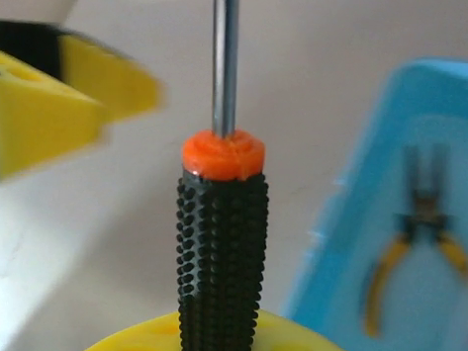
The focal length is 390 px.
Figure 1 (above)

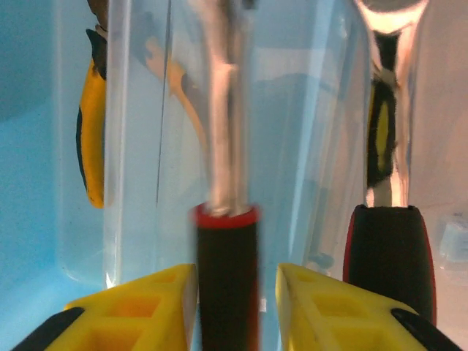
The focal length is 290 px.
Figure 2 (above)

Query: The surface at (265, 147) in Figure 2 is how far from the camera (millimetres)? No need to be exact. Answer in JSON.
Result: {"result_mm": 159}
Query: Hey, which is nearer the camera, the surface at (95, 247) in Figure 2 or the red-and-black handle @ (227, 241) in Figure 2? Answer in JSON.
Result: {"result": "red-and-black handle @ (227, 241) in Figure 2"}
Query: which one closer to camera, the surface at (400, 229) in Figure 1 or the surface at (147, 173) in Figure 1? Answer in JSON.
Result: {"result": "surface at (400, 229) in Figure 1"}
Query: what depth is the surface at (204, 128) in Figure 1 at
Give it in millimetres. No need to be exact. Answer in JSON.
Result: {"result_mm": 461}
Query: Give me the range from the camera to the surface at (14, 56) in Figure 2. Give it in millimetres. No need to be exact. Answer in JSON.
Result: {"result_mm": 137}
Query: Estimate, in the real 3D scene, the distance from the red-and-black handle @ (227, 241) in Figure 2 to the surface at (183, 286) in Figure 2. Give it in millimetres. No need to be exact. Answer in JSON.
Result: {"result_mm": 17}
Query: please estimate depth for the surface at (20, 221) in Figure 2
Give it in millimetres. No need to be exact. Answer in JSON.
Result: {"result_mm": 154}
